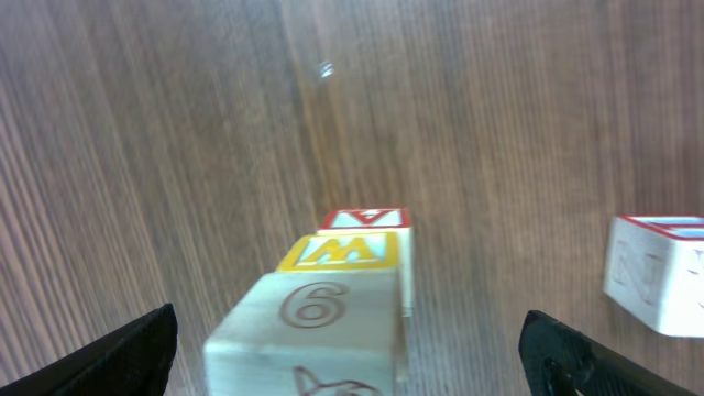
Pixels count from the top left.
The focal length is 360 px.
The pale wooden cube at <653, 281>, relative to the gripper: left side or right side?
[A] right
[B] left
A
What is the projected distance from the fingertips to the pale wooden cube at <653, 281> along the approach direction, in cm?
1.8 cm.
